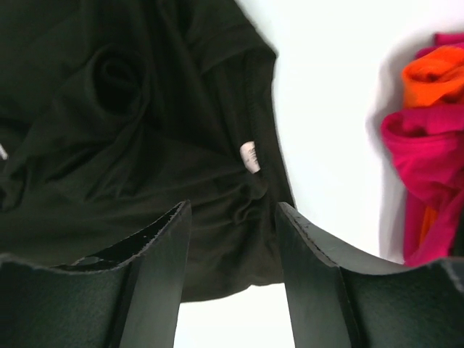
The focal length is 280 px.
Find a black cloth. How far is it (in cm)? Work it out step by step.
Position in the image: (133, 99)
Endpoints: (4, 150), (278, 150)
Apparent size = 278 - 4 = 274 px
Actual size ≈ 18.8 cm
Depth = focal length × actual size / apparent size = 280 × 18.8 / 274 = 19.2 cm
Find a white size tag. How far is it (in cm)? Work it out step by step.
Position in the image: (247, 150)
Endpoints: (246, 143), (253, 172)
Apparent size = √((253 - 246)² + (172 - 143)²) = 30 px
Actual size ≈ 2.5 cm
Depth = focal length × actual size / apparent size = 280 × 2.5 / 30 = 23.3 cm
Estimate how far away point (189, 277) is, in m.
0.237
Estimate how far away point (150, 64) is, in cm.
17.7
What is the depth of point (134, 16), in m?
0.162
